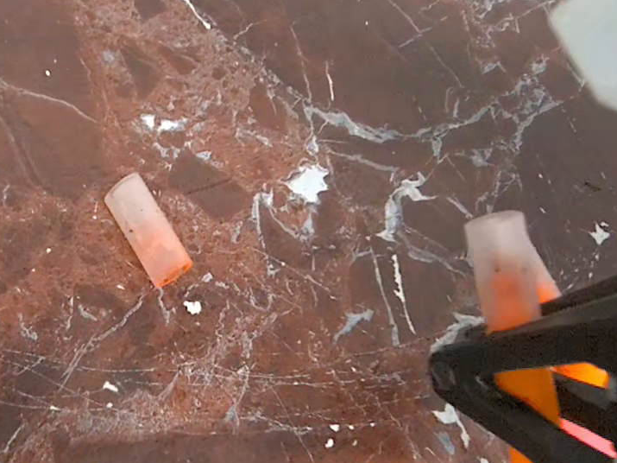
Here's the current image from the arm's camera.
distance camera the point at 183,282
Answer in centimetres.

20.7 cm.

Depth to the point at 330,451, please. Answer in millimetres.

Approximately 212 mm.

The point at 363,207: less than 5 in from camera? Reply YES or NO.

NO

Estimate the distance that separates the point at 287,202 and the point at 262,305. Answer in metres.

~0.045 m

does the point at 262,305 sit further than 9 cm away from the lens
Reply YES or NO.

YES

